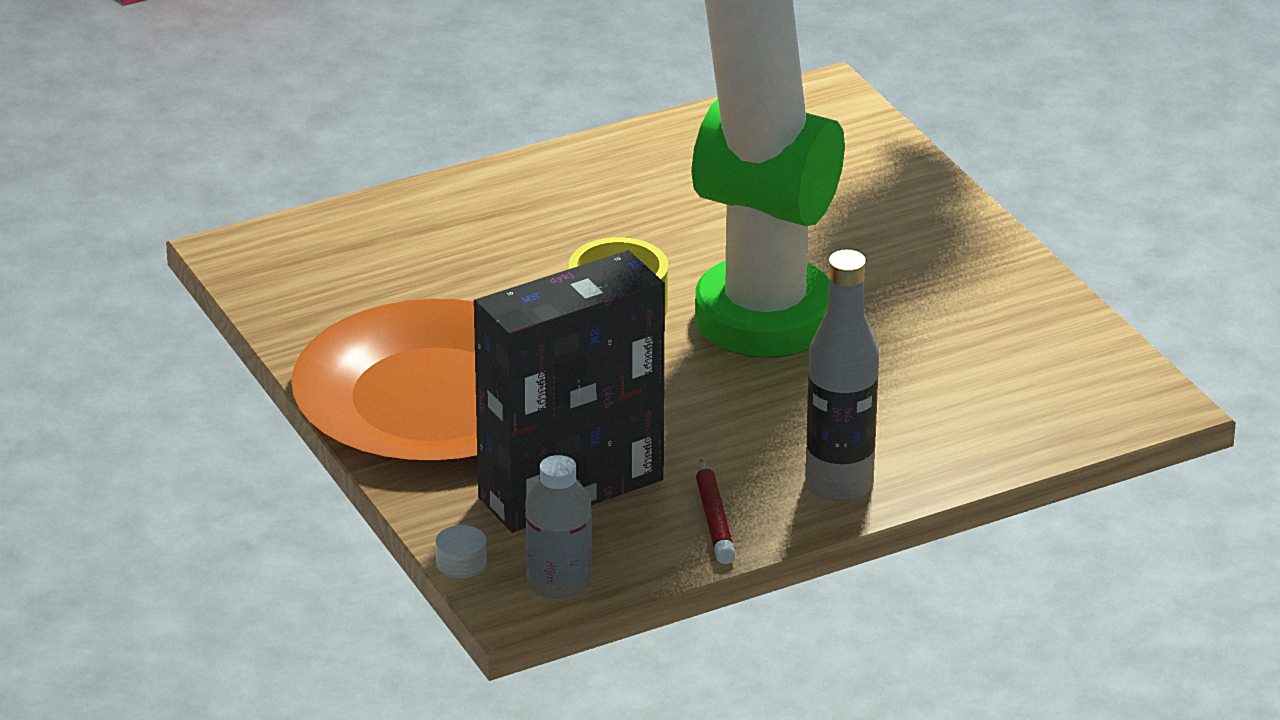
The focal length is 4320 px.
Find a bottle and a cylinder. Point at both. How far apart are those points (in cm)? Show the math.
Bottle: pixel (842, 389), depth ~ 368.6 cm
Cylinder: pixel (461, 551), depth ~ 365.2 cm
Gap across the image ~ 35.1 cm
Depth gap = 368.6 - 365.2 = 3.4 cm
Distance = sqrt(gap across the image**2 + depth gap**2) = sqrt(35.1**2 + 3.4**2) = 35.3 cm
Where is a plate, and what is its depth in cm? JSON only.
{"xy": [395, 380], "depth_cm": 389.6}
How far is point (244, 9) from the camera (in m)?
6.122
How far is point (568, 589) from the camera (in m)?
3.633
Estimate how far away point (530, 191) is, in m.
4.167
